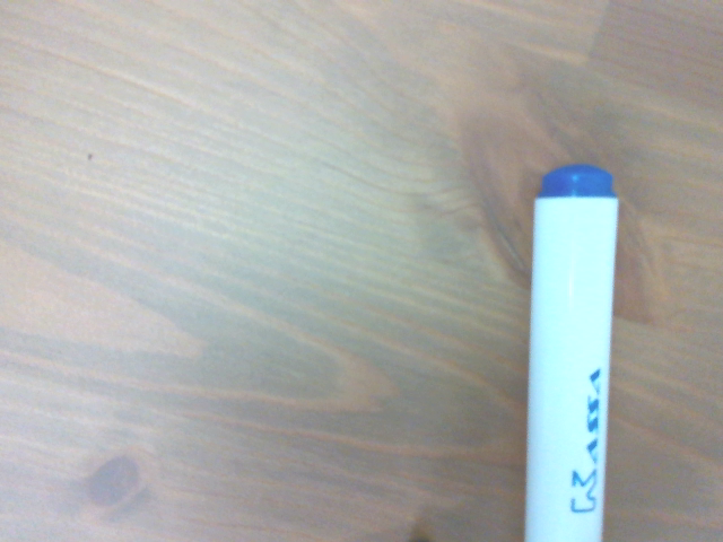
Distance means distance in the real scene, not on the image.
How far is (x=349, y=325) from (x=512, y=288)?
0.114 ft

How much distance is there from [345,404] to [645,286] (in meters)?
0.07

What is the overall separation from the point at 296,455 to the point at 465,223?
0.06 meters

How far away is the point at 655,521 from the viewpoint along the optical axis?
14.7 cm

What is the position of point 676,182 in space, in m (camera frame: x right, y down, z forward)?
(0.064, -0.017, 0.142)

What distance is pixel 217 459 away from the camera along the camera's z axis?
0.466ft

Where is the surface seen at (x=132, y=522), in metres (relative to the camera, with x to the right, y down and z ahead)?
(-0.047, 0.053, 0.142)

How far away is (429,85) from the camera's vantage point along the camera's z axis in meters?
0.14

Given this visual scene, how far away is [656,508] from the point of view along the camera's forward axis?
147mm

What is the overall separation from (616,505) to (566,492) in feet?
0.08

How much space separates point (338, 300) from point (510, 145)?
47 mm

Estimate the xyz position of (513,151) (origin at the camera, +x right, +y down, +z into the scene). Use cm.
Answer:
(3.1, -2.3, 14.0)

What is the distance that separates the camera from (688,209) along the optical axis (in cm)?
14.3

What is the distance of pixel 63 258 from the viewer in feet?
0.45

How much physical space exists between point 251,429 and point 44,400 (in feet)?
0.14

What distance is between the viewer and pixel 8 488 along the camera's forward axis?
14.1 centimetres

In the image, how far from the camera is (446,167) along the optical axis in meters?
0.14

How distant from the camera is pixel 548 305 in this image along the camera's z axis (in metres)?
0.13
